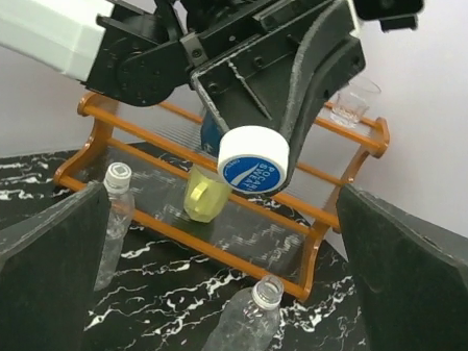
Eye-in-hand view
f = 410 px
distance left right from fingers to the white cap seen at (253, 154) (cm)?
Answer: That's 1.4 cm to the right.
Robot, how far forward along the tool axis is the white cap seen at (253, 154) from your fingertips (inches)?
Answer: 0.7 in or so.
